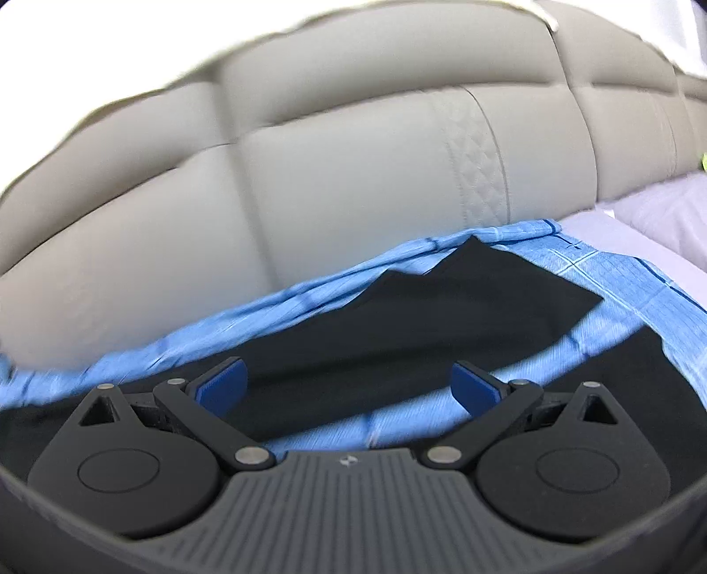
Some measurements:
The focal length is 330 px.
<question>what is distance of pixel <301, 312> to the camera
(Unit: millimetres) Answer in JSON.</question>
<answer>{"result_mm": 411}</answer>
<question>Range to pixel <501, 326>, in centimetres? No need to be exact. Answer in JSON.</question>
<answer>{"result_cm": 30}</answer>
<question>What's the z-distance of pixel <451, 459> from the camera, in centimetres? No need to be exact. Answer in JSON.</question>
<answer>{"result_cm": 6}</answer>
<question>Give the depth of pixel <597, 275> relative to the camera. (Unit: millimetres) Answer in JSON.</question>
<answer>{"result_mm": 306}</answer>
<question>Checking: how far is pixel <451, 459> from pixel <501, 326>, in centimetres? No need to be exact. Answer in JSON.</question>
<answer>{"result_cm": 27}</answer>
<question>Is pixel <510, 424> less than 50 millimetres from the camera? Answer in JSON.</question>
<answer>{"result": false}</answer>
